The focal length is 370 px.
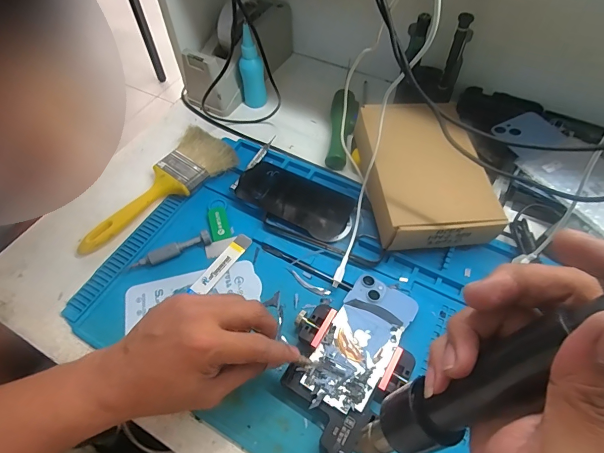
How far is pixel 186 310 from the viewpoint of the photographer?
278mm

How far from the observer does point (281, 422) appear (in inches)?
13.40

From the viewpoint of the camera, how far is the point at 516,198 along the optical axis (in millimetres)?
464

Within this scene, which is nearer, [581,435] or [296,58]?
[581,435]

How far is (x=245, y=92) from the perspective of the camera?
0.582 meters

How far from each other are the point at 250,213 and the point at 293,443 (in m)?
0.259

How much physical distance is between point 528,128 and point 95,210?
1.920 ft

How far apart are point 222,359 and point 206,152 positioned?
30.3 cm

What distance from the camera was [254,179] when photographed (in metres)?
0.478

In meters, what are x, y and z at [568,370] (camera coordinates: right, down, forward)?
(0.100, 0.054, 0.139)

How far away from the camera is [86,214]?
475 mm

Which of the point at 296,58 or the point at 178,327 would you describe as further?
the point at 296,58

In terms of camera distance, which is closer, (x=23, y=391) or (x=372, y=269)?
(x=23, y=391)

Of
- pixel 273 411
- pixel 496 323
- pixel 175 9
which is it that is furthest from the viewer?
pixel 175 9

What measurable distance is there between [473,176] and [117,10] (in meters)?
1.707

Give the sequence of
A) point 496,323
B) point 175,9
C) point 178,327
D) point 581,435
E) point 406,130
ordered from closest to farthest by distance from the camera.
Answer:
point 581,435, point 496,323, point 178,327, point 406,130, point 175,9

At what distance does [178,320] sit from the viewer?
27.6cm

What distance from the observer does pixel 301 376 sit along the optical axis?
34.3 centimetres

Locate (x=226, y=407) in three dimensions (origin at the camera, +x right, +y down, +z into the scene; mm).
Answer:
(-71, 170, 349)

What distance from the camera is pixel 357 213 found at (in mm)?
445

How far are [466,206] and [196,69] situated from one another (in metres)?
0.415

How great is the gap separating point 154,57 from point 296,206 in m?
1.704

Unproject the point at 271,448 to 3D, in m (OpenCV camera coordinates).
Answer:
(-0.027, 0.198, 0.330)
